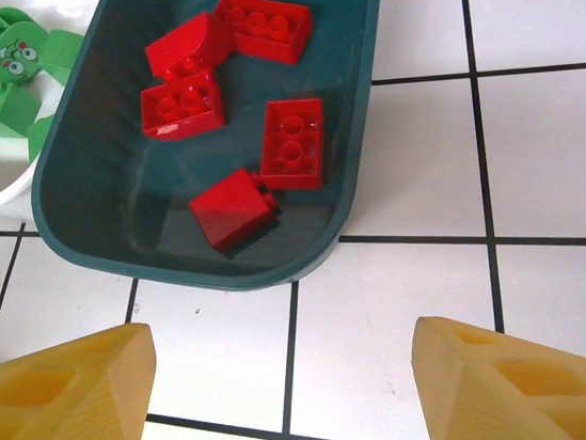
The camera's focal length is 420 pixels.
In standard image coordinates, where y grows downward, which of the green lego at pixel (x=12, y=108) or the red lego at pixel (x=273, y=29) has the smaller y value?
the red lego
Which way should the wrist shift in the image, right or left, to go from hovering above the red lego at pixel (x=273, y=29) to hovering above the green lego at pixel (x=12, y=108)?
left
On which side should I place a label so it sits over the green lego at pixel (x=12, y=108), left or right?
left
To crop the red lego at pixel (x=273, y=29) out of the photo while keeping the green lego at pixel (x=12, y=108), which edge should you trim from: top or bottom?
top
